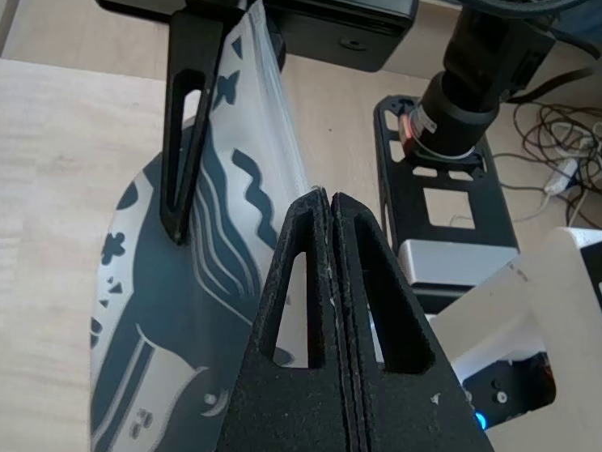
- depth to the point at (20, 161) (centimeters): 32.6
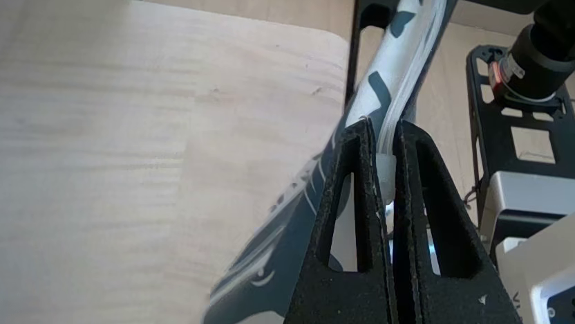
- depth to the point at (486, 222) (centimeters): 52.8
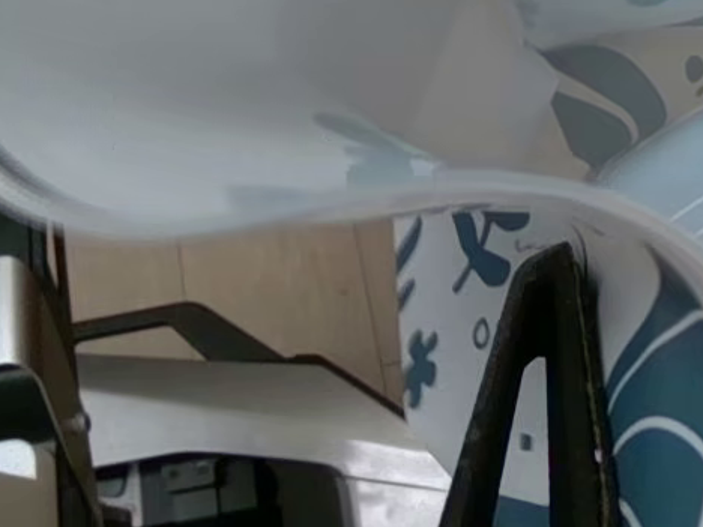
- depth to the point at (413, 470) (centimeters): 80.0
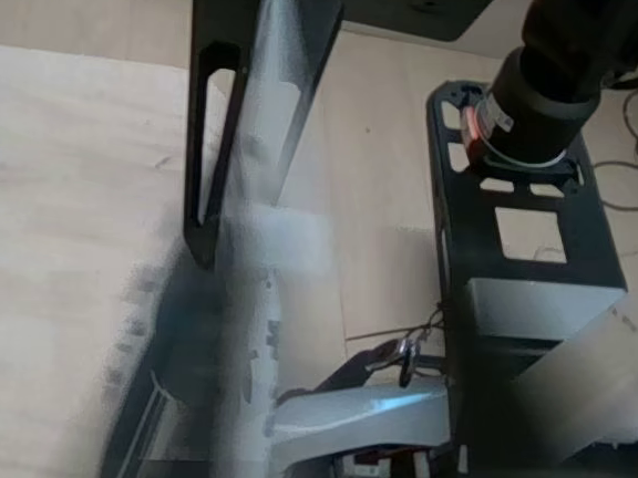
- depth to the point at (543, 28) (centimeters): 55.9
